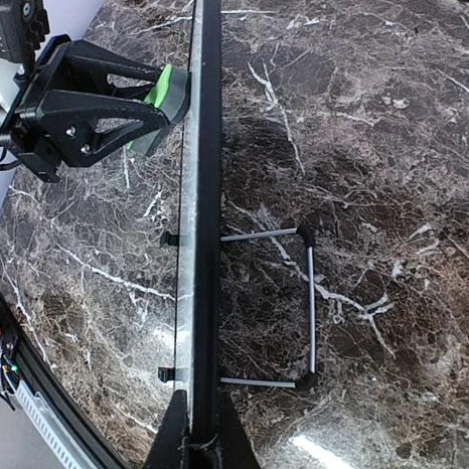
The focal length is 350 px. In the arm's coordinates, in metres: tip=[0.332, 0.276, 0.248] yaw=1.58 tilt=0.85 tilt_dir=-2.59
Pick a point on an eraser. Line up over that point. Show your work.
Eraser: at (163, 87)
Going straight down, the gripper lands at: (332, 338)
Error right in the image ≈ -0.055 m
Error up in the image ≈ 0.162 m
Image right, in the arm's axes = (cos(yaw), sin(yaw)) = (cos(1.58), sin(1.58)) = (-0.009, 1.000)
Image up, in the arm's axes = (-sin(yaw), cos(yaw)) = (-1.000, -0.009)
Move = error right × image right + error up × image up = -0.055 × (-0.009, 1.000) + 0.162 × (-1.000, -0.009) = (-0.162, -0.056) m
New position = tip + move = (0.332, 0.276) + (-0.162, -0.056) = (0.170, 0.220) m
Distance to move = √((-0.162)² + (-0.056)²) = 0.171 m
Lined up before the move (within 0.02 m)? 0.171 ≥ 0.02, so no
